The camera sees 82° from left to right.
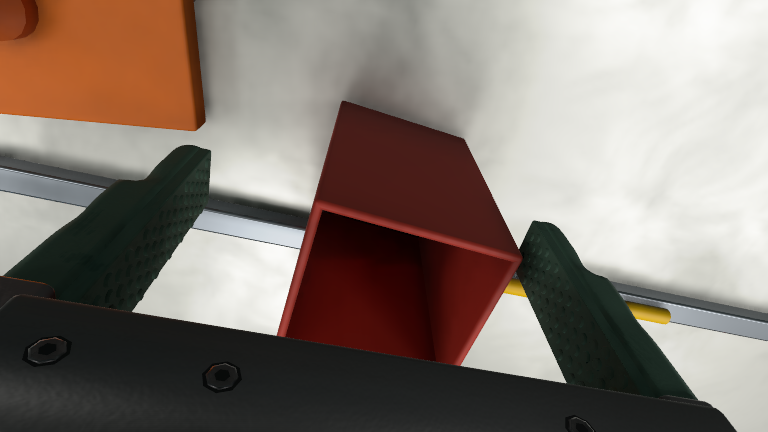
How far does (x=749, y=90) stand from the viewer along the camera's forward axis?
223mm

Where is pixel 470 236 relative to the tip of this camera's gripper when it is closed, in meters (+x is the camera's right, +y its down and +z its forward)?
(0.031, 0.008, -0.014)

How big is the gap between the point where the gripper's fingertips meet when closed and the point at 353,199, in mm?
19

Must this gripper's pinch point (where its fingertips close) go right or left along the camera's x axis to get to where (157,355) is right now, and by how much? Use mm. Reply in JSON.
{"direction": "left", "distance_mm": 26}

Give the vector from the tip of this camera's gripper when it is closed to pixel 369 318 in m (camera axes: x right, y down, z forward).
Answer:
(-0.003, 0.046, 0.036)

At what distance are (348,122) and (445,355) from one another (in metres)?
0.106

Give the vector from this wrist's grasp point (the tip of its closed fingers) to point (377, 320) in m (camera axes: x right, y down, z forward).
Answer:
(0.001, 0.047, 0.037)

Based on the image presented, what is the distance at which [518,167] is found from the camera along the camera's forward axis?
9.55 inches

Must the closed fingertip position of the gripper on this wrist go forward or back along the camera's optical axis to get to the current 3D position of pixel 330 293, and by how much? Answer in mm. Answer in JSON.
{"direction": "forward", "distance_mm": 42}

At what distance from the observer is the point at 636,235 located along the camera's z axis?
0.871ft

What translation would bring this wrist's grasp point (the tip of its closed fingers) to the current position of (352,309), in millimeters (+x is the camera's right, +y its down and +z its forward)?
(-10, 42, 38)

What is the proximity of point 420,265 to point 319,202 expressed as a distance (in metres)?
0.119

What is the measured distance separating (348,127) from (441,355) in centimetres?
10.2

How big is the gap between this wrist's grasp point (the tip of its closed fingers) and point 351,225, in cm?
9.8

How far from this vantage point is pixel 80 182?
0.232 m

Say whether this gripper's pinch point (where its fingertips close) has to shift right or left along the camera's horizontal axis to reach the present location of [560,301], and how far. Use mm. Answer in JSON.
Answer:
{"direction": "right", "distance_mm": 55}

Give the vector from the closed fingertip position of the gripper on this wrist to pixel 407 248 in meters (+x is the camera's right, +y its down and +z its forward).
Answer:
(0.017, 0.020, 0.095)

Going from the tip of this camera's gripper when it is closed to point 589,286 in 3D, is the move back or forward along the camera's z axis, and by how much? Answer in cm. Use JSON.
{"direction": "back", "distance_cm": 3.0}

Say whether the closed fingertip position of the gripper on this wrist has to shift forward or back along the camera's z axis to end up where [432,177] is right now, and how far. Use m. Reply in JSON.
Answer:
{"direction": "forward", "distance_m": 0.019}

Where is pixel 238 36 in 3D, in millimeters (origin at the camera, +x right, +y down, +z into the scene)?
(-69, -85, 208)
